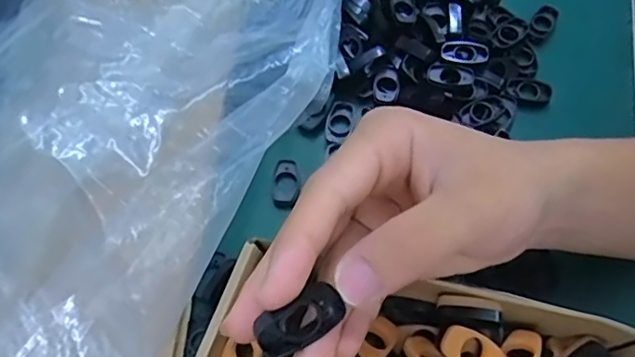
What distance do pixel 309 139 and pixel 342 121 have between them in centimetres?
2.8

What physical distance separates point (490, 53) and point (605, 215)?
165mm

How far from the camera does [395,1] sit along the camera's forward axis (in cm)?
41.3

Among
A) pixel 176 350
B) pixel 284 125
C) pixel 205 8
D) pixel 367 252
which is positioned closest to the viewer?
pixel 367 252

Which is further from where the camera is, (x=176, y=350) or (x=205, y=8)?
(x=176, y=350)

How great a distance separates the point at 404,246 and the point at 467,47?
0.24 m

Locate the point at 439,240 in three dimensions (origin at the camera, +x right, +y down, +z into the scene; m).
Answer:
(0.043, 0.022, 0.197)

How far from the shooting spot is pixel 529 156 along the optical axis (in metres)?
0.24

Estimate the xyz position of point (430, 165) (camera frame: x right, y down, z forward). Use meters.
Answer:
(0.044, -0.005, 0.220)

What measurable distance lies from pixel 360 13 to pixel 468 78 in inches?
3.59

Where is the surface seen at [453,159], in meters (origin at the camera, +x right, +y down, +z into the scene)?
(0.054, -0.008, 0.221)

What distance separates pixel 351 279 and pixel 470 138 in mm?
85

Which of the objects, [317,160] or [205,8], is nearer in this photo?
[205,8]

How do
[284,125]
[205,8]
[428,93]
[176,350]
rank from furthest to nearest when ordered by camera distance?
1. [428,93]
2. [176,350]
3. [205,8]
4. [284,125]

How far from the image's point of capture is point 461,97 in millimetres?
383

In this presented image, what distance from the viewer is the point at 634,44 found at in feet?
1.37

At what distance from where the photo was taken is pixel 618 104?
0.39 meters

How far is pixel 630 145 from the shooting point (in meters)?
0.29

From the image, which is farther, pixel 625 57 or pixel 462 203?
pixel 625 57

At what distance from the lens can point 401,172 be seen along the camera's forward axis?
22.1 cm

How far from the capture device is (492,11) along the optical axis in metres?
0.42

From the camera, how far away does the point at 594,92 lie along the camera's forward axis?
397 millimetres

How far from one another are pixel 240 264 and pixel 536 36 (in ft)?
0.94
